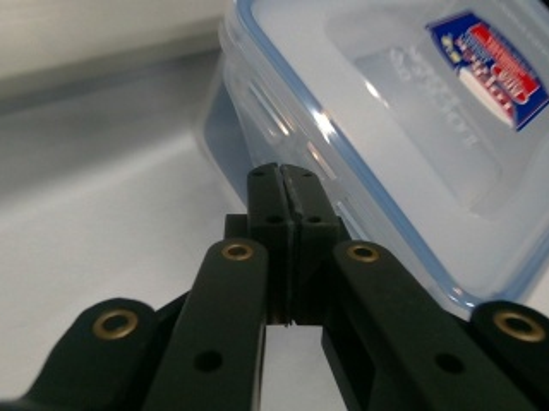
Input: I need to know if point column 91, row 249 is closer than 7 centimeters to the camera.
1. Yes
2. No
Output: 2.
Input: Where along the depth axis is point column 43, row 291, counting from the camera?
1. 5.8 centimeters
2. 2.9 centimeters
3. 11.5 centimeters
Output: 3.
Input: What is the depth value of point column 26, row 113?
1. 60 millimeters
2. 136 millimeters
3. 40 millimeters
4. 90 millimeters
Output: 2.
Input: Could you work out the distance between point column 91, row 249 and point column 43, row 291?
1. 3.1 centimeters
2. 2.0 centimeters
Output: 2.
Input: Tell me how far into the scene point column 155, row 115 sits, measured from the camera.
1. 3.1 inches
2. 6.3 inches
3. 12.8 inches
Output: 2.
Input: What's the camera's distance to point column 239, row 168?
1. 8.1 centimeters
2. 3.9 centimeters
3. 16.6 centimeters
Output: 3.
